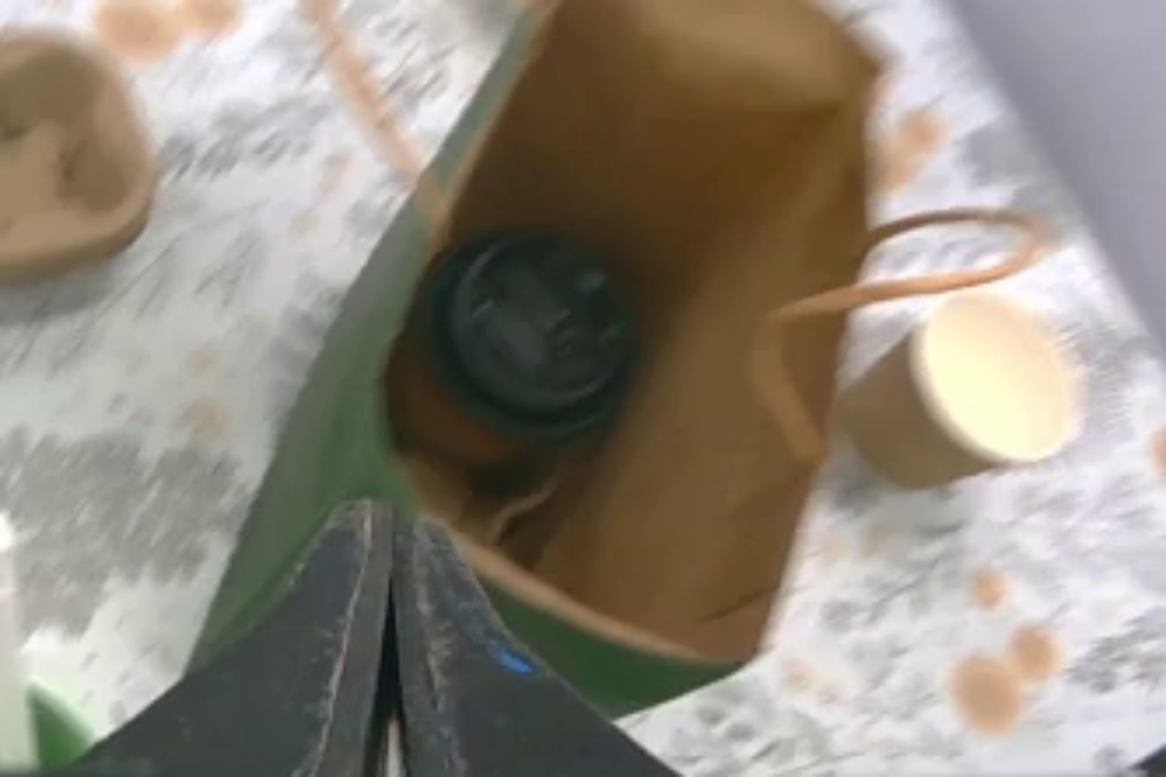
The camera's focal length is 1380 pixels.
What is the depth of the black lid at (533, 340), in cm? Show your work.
Physical size ≈ 8.5 cm
Edge pixels: (483, 239), (582, 436)
Size in pixels = √((582 − 483)² + (436 − 239)²) = 220 px
Depth = focal length × physical size / size in pixels = 1380 × 8.5 / 220 = 53.3 cm
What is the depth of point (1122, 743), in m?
0.690
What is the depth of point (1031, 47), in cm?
86.3
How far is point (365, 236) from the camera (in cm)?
66.6
